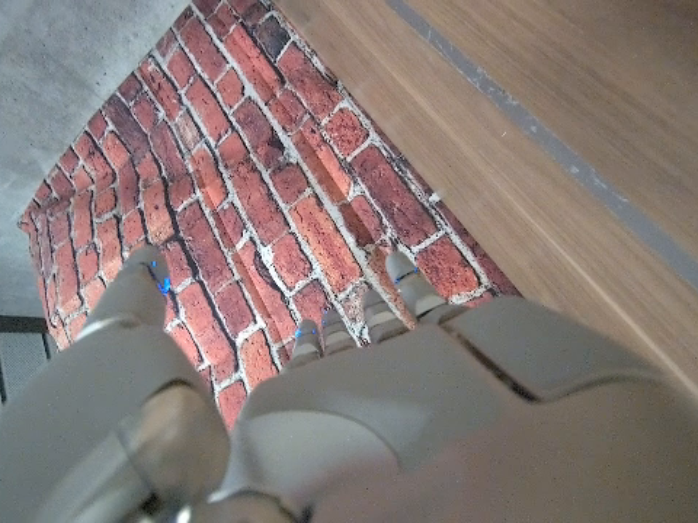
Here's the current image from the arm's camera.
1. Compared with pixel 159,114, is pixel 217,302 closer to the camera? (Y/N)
Y
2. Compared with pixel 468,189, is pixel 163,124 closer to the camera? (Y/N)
N
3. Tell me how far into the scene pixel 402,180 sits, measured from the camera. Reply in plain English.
56.0 centimetres or so.
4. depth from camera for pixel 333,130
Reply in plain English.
Depth: 61.0 centimetres.
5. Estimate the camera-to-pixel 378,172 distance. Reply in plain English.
It's about 57.2 centimetres away.
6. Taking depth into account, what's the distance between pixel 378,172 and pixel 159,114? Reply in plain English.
The distance is about 59.6 centimetres.
